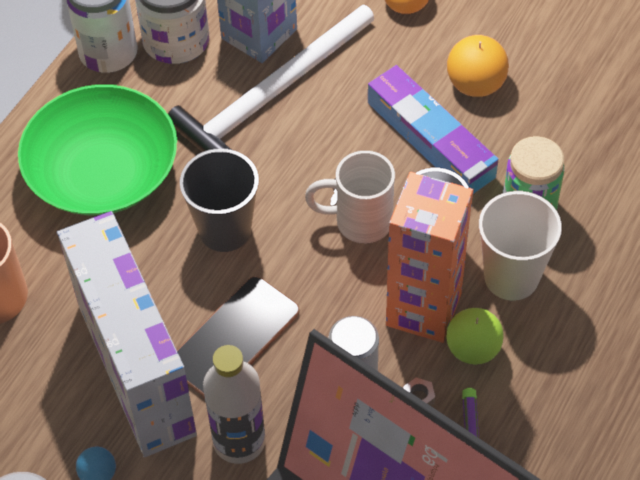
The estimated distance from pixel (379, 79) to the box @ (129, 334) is 0.52 m.
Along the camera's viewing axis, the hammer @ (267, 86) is 1.97 m out.
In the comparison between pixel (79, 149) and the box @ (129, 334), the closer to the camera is the box @ (129, 334).
